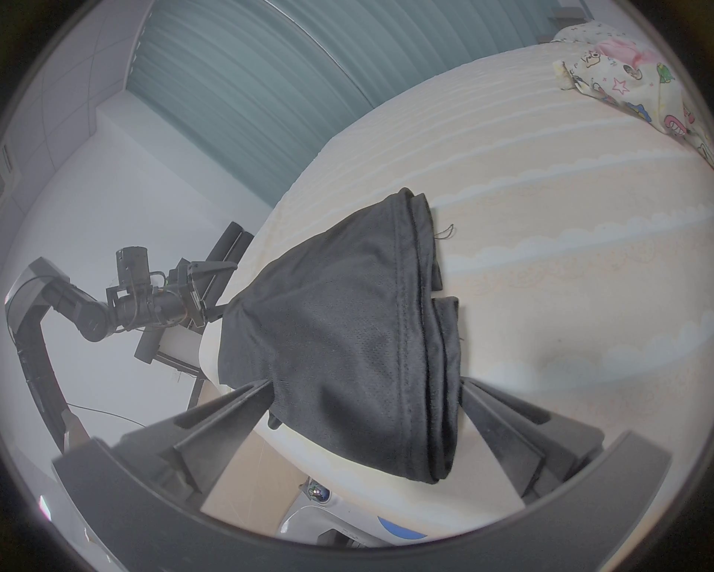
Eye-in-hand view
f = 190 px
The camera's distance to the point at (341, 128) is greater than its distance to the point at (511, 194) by 117.4 cm.
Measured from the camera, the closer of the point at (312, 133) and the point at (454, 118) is the point at (454, 118).
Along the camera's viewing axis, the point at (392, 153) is 29.9 cm out.
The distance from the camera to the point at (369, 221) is 16.8 cm.
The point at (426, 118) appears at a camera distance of 30.9 cm.
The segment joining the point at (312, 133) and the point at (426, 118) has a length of 150.5 cm.
